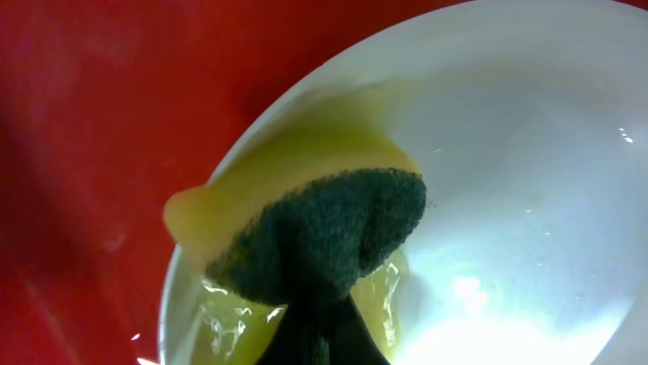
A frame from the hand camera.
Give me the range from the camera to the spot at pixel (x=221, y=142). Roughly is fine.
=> 9 cm
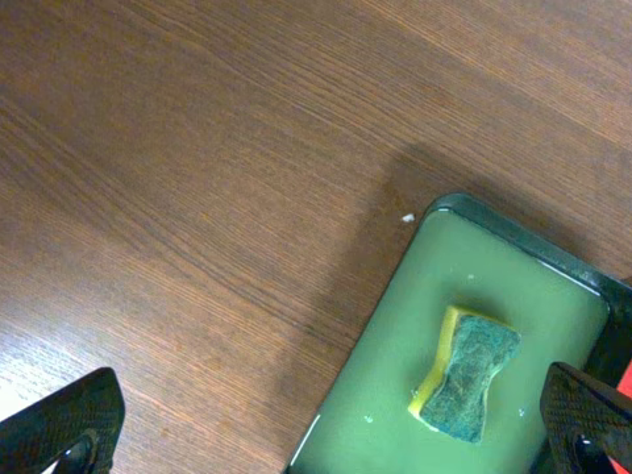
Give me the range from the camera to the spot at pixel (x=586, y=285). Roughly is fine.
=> 34 cm
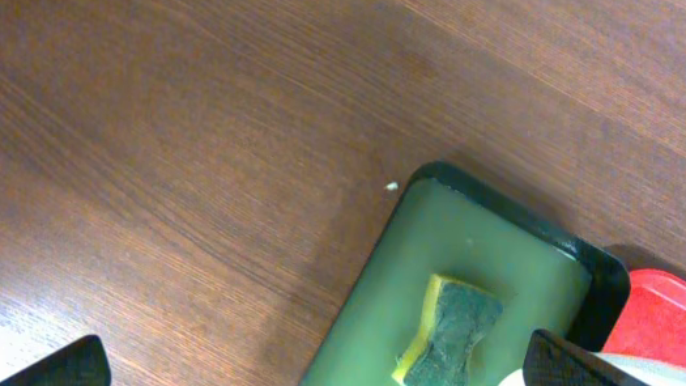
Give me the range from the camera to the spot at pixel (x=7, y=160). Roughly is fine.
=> 34 cm
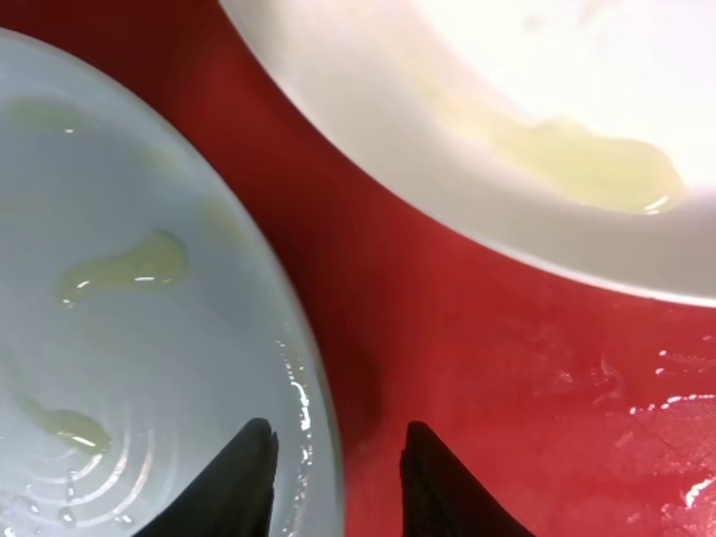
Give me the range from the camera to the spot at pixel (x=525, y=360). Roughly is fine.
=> 10 cm
